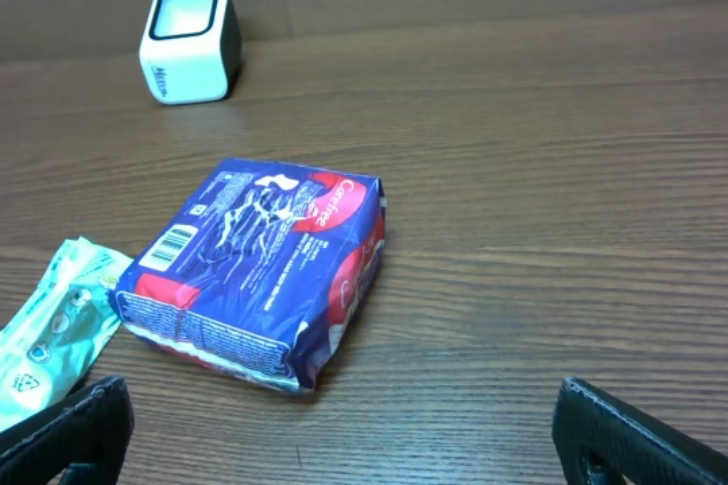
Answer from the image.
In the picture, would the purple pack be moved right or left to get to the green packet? left
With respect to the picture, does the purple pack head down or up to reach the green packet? down
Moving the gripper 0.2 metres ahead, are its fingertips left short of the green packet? nope
